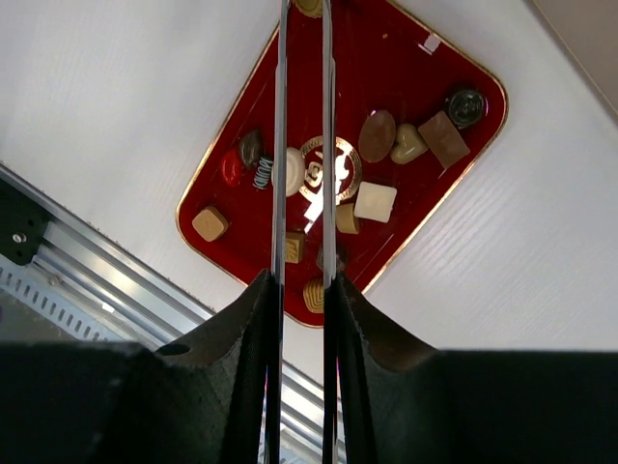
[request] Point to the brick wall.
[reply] The camera can't see the brick wall from here.
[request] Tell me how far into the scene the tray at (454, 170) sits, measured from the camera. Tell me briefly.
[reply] I'd say 271 mm.
